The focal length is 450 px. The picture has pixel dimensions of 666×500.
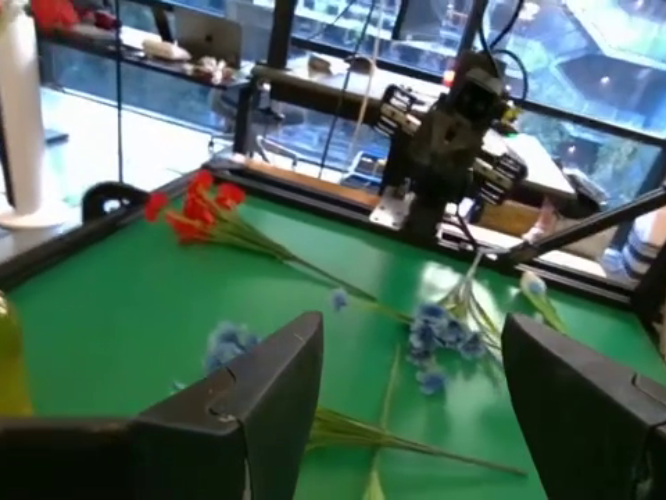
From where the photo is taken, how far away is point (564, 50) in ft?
9.66

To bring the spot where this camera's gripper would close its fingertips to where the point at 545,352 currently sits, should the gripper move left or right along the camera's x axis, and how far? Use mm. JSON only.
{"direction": "right", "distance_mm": 20}

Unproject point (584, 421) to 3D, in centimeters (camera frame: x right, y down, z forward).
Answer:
(3.8, 2.6, 6.4)

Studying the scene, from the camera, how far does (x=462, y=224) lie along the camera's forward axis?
0.70 m

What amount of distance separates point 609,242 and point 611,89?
1.05m

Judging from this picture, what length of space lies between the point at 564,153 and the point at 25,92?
10.626 ft

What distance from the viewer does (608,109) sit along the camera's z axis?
3000 millimetres

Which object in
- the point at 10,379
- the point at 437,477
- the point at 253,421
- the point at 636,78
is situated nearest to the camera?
the point at 253,421

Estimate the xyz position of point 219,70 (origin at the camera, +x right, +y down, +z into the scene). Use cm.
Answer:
(-49.3, -78.9, 201.4)

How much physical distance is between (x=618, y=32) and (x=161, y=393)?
3506 mm

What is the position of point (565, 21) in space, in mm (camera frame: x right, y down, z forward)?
(1546, -1521, 2874)

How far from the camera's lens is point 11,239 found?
1969mm

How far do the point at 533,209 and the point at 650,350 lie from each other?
0.48 m

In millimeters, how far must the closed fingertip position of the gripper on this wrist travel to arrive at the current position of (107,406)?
322

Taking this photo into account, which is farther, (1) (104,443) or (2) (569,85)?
(2) (569,85)

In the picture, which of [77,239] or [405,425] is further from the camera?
[77,239]

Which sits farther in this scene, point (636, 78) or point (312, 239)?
point (636, 78)

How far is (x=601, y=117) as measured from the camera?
303.6cm

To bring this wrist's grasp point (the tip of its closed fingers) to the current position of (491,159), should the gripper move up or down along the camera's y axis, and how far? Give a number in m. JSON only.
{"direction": "up", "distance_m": 0.122}

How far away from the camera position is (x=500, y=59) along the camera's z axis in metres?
0.55

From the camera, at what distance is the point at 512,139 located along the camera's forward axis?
1.34 m

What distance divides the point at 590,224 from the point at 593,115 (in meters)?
2.99

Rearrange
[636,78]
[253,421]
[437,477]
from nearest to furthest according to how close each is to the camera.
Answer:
1. [253,421]
2. [437,477]
3. [636,78]

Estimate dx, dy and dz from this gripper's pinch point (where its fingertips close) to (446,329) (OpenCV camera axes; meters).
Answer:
(0.102, 0.065, 0.362)

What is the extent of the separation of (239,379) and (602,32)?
141.50 inches

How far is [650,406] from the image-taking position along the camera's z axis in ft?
0.19

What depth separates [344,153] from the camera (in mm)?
3373
